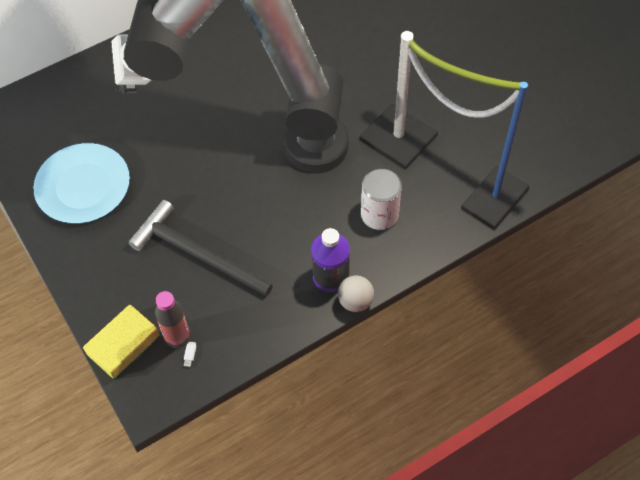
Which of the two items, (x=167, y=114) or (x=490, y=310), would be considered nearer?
(x=167, y=114)

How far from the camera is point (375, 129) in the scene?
199.4 centimetres

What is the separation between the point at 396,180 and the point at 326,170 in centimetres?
19.3

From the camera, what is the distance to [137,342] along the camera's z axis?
1.741 metres

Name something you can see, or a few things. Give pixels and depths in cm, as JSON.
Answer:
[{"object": "bottle", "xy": [172, 320], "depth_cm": 168.0}]

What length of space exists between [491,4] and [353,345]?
0.979 meters

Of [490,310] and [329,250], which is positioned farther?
[490,310]

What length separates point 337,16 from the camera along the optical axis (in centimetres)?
217.2

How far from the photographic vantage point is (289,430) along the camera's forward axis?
8.267 ft

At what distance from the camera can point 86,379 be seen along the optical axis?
2601mm

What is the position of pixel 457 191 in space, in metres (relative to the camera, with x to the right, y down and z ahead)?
(0.274, -0.096, 1.933)

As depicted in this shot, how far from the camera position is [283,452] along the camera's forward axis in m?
2.491

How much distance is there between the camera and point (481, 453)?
60.64 inches

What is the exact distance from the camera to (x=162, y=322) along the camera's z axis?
168.3 centimetres

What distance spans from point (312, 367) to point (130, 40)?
1259mm

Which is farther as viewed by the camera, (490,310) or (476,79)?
(490,310)

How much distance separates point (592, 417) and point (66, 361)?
142.6 centimetres

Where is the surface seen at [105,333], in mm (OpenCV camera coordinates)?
(-387, 168, 1751)
